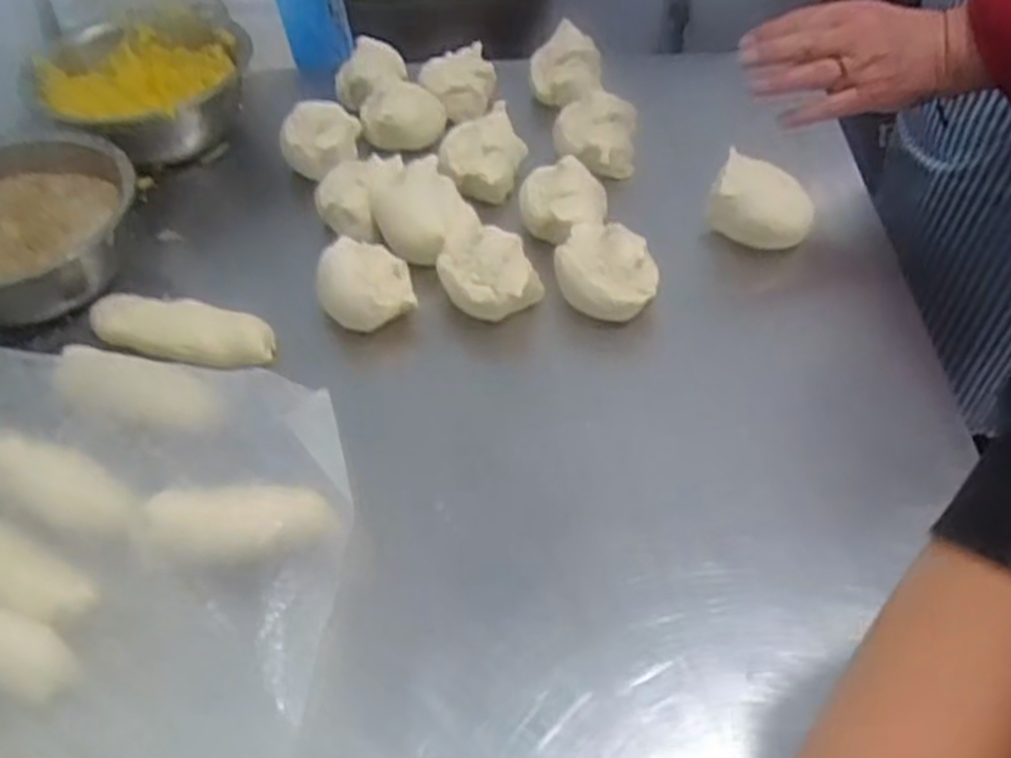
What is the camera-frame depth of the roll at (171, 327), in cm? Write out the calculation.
Opposite edges: (89, 314), (277, 346)
Physical size across the view: about 13.7 cm
Size in pixels = sqrt((277 - 89)^2 + (346 - 314)^2) = 191 px
Focal length: about 910 px
Depth = focal length * physical size / size in pixels = 910 * 13.7 / 191 = 65.3 cm
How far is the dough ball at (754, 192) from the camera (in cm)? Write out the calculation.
Opposite edges: (712, 183), (810, 231)
Physical size across the view: about 8.4 cm
Size in pixels = sqrt((810 - 712)^2 + (231 - 183)^2) = 109 px
Depth = focal length * physical size / size in pixels = 910 * 8.4 / 109 = 70.1 cm
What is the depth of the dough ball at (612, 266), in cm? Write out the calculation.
Opposite edges: (554, 273), (659, 273)
Physical size across the view: about 7.7 cm
Size in pixels = 659 - 554 = 105 px
Depth = focal length * physical size / size in pixels = 910 * 7.7 / 105 = 66.7 cm
